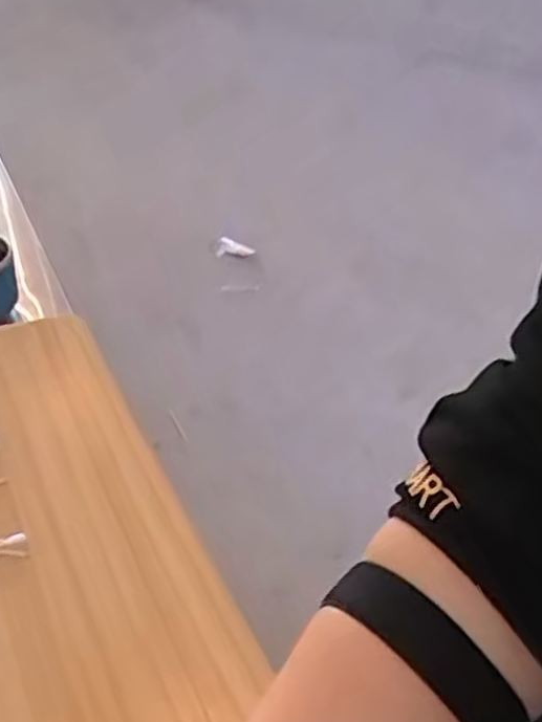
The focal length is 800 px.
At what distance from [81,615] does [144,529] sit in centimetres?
6.5

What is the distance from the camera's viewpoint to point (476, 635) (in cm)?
27.5

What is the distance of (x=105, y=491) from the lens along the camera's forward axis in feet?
1.478

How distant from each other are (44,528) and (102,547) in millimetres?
34

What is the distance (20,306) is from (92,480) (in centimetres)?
22.4

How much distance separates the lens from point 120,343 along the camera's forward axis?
180.2 centimetres

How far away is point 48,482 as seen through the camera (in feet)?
1.465

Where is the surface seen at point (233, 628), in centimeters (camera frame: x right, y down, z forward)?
(-1.9, 13.3, 38.7)

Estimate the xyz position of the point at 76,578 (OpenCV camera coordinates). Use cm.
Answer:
(-10.1, 11.3, 39.7)

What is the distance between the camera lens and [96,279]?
5.732 ft

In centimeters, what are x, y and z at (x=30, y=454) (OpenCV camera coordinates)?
(-14.3, 5.6, 46.3)

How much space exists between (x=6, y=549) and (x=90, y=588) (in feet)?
0.163

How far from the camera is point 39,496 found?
1.435 feet

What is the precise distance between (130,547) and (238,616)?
0.233 ft

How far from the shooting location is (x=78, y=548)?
41.3 centimetres

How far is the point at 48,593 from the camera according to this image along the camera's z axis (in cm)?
38.7

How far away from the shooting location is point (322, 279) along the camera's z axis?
5.640 ft

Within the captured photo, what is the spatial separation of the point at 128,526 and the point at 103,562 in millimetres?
30
